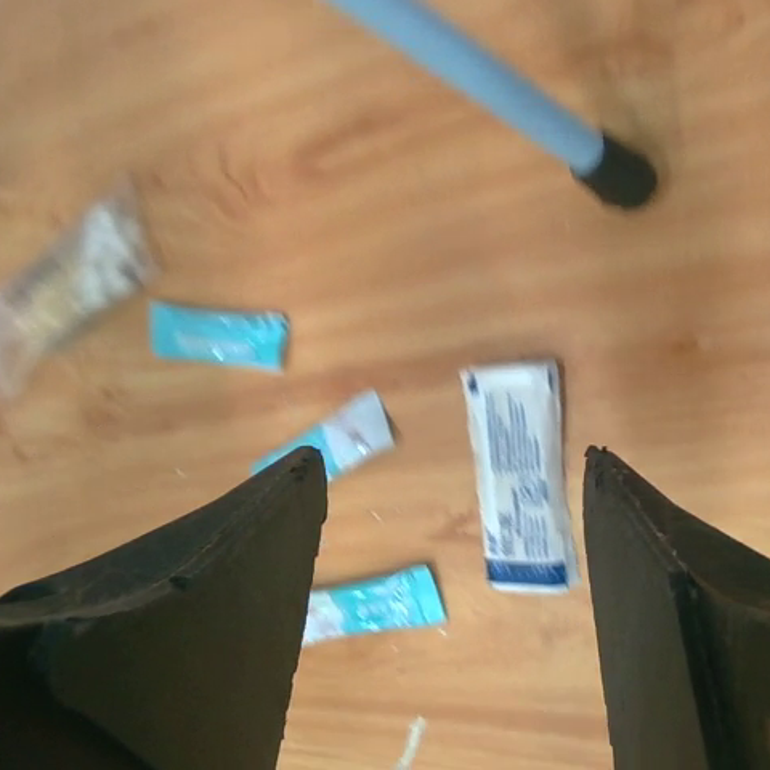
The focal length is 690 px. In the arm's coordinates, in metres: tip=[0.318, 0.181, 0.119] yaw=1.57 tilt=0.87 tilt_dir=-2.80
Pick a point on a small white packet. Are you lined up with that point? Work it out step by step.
Small white packet: at (510, 389)
Spot straight below the gripper: (572, 410)
Error right in the image ≈ -0.020 m
Error up in the image ≈ 0.008 m
Image right, in the arm's axes = (cos(yaw), sin(yaw)) = (cos(1.57), sin(1.57)) = (0.001, 1.000)
Image up, in the arm's axes = (-sin(yaw), cos(yaw)) = (-1.000, 0.001)
Move = error right × image right + error up × image up = -0.020 × (0.001, 1.000) + 0.008 × (-1.000, 0.001) = (-0.008, -0.020) m
Goal = tip + move = (0.318, 0.181) + (-0.008, -0.020) = (0.310, 0.161) m
Length of the move = √((-0.008)² + (-0.020)²) = 0.022 m
Lined up (within 0.02 m)? 0.022 ≥ 0.02, so no
